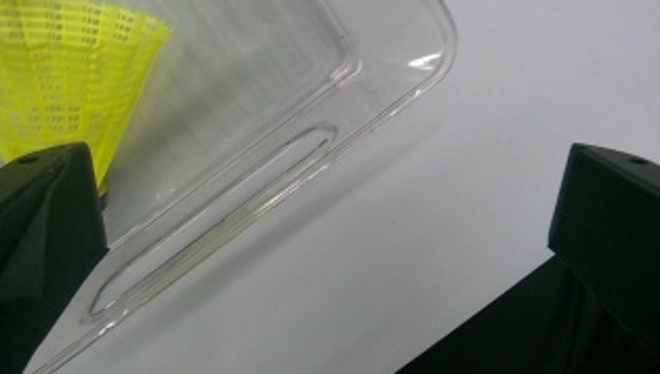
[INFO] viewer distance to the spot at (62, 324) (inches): 7
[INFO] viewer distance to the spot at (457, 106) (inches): 8
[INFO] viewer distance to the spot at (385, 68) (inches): 7
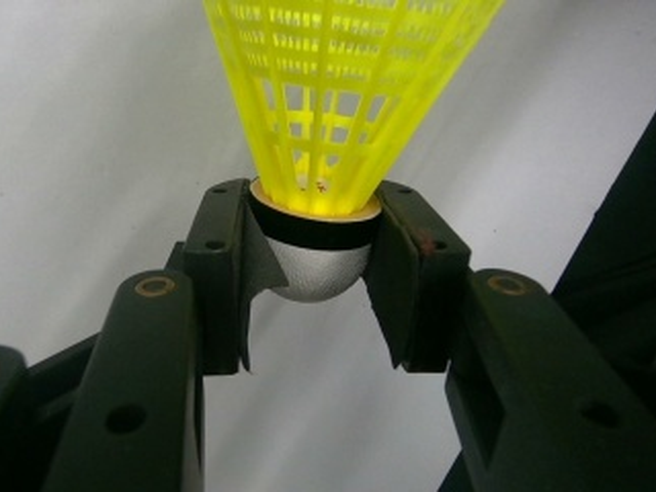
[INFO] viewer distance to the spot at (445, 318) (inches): 3
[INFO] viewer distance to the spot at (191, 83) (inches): 5
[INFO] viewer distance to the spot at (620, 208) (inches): 10
